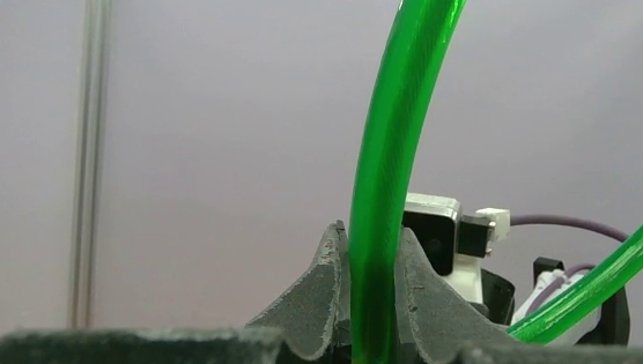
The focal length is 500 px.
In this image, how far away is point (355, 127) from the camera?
0.835 meters

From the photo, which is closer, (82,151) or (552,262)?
(552,262)

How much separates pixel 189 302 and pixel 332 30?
542mm

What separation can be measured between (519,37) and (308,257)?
500 millimetres

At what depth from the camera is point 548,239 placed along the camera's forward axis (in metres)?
0.749

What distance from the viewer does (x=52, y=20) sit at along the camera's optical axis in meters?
0.877

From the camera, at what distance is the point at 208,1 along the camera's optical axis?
0.901m

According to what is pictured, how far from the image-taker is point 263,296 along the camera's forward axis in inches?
35.14

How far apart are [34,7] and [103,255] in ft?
1.434

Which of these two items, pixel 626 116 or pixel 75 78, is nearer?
pixel 626 116

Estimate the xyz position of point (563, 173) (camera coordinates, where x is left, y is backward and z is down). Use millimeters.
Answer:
(-377, -739, -13)

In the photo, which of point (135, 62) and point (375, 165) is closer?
point (375, 165)

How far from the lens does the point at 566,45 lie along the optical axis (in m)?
0.732

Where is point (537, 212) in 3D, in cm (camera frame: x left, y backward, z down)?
(-33.9, -75.3, 4.7)

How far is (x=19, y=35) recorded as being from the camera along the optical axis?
2.688 ft

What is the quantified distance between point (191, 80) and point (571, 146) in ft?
2.140

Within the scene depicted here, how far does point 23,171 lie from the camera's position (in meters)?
0.848
